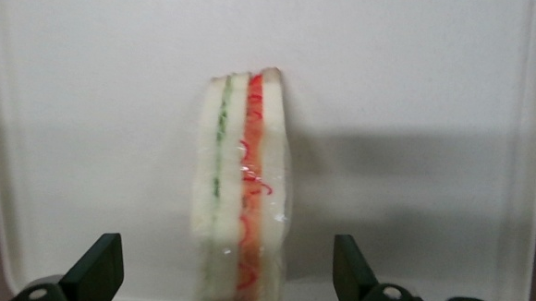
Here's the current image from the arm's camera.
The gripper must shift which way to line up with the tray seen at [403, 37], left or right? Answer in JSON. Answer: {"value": "right"}
